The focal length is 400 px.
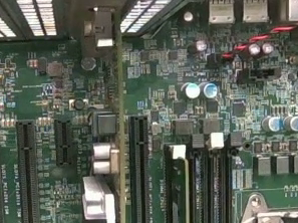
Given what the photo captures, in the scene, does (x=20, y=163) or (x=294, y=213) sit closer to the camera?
(x=20, y=163)

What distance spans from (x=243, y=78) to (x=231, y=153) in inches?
1.65

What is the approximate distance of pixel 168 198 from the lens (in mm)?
226

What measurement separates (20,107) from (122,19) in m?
0.079

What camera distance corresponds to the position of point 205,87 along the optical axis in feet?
0.744

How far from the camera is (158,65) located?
223 millimetres

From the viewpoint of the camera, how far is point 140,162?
219 mm

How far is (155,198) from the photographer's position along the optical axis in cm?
22.5

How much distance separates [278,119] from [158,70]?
74 millimetres

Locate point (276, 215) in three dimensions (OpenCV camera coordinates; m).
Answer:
(0.072, 0.060, 0.238)

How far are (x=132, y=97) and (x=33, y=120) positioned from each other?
5.6cm

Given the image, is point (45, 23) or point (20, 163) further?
point (20, 163)

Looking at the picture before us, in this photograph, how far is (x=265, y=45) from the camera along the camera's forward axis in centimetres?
22.6

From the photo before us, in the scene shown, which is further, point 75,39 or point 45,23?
point 75,39

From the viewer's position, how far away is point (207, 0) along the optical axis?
0.701 ft

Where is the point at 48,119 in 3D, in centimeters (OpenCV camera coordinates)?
(-5.5, 0.4, 21.1)

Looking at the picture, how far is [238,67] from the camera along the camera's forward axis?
0.758 ft
